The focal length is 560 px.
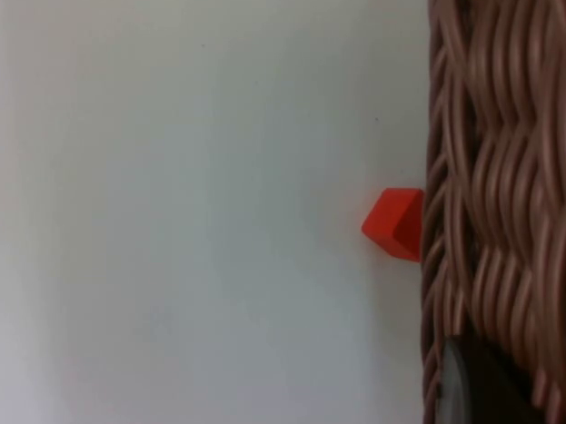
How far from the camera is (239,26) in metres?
0.287

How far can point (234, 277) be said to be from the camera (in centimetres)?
28.8

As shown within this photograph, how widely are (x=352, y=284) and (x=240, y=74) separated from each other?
130 millimetres

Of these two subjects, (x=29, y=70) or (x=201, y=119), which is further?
(x=201, y=119)

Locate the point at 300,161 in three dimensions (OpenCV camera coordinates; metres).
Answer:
(0.009, -0.028, 0.301)

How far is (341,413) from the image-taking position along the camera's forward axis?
0.314 meters

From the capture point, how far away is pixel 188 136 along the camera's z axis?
27.7cm

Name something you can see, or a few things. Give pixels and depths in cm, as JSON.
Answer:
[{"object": "red block", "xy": [395, 222], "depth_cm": 29.6}]

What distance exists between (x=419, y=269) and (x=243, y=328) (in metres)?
0.114

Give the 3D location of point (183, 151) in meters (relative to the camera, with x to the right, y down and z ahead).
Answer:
(-0.049, -0.030, 0.276)

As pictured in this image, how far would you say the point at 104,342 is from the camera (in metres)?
0.263

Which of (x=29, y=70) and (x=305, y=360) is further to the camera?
(x=305, y=360)

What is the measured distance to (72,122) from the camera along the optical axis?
256 millimetres

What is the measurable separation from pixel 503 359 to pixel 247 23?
0.219 metres

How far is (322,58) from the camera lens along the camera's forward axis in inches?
12.04

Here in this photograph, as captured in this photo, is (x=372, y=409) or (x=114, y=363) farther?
(x=372, y=409)

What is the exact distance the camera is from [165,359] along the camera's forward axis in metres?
0.274

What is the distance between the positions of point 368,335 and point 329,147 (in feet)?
0.361
